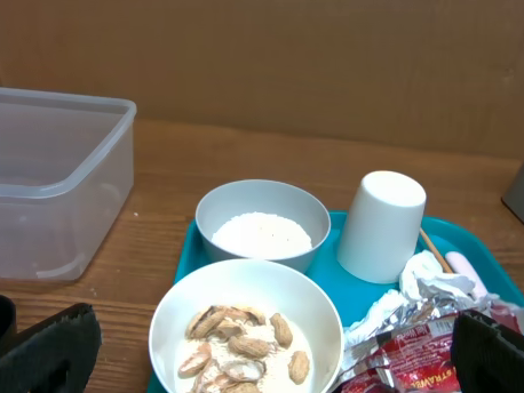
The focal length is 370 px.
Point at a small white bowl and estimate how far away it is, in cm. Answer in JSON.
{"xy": [251, 282], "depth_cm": 28.3}
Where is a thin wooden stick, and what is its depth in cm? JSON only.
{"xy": [437, 255], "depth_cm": 35.0}
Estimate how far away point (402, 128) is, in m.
0.60
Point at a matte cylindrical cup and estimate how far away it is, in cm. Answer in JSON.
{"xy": [375, 250], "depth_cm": 32.5}
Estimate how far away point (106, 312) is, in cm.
28.4
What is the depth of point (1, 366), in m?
0.06
